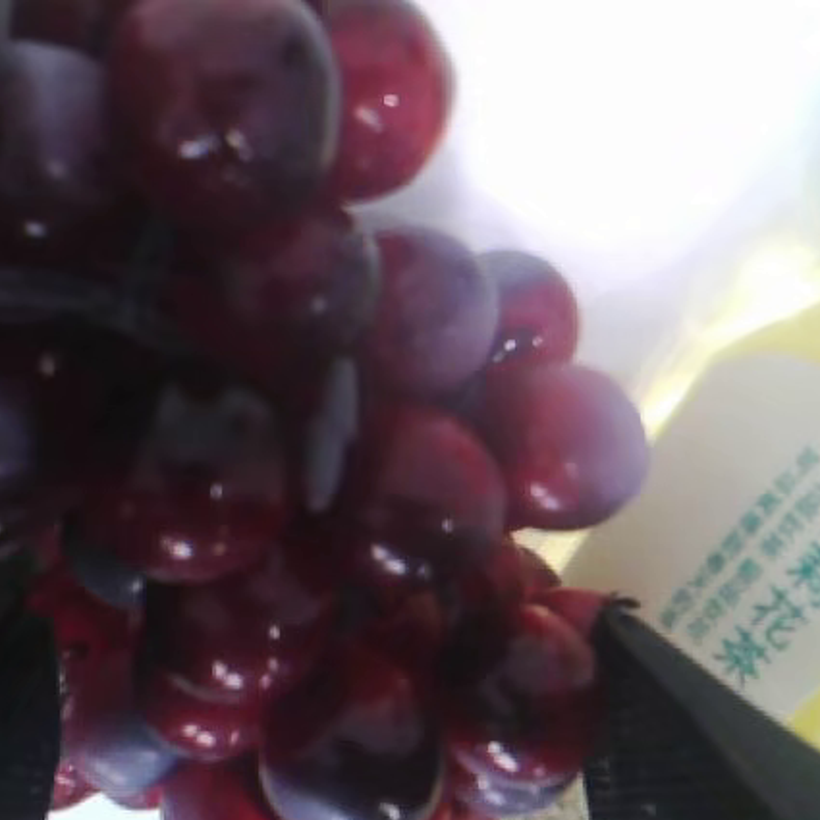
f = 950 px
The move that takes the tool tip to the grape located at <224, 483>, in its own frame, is 1 centimetre to the left, 4 centimetres up and 3 centimetres back.
